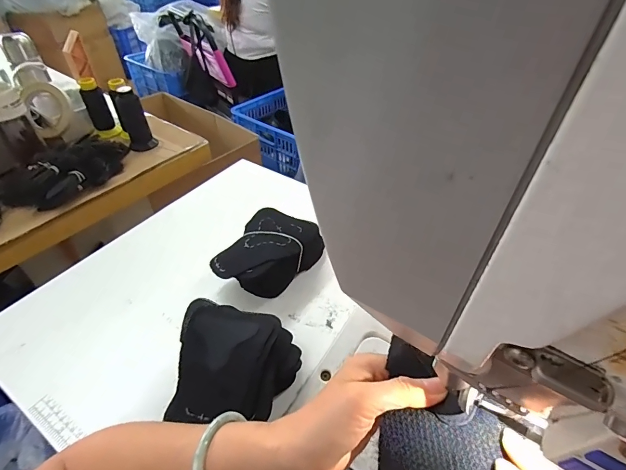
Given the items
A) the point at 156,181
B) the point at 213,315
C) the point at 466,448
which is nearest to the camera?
the point at 466,448

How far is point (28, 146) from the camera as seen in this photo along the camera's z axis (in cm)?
66.6

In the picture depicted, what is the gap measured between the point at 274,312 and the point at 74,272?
0.307 m

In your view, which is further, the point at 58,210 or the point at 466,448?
the point at 58,210

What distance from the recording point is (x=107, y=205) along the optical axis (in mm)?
692

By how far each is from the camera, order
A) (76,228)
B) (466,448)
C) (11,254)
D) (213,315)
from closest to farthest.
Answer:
(466,448)
(213,315)
(11,254)
(76,228)

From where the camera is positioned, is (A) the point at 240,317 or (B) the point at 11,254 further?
(B) the point at 11,254

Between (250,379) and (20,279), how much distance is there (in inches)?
25.08

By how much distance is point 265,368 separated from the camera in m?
0.380

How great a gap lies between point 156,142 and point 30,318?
43.8 centimetres

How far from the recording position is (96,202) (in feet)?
2.200

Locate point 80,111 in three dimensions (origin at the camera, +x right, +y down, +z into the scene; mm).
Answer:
(-491, -260, 761)

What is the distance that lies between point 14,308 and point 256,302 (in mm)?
331

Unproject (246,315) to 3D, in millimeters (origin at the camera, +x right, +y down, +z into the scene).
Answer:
(-77, 94, 419)

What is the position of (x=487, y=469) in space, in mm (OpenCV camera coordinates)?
(99, 132, 203)

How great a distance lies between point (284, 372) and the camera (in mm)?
393

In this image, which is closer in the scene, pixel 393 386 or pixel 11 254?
pixel 393 386

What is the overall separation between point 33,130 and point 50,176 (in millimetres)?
121

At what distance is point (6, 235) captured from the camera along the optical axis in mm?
578

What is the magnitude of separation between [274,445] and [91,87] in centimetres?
79.9

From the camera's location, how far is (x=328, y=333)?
0.474 m

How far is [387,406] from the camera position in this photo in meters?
0.227

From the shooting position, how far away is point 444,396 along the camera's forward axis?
233 millimetres
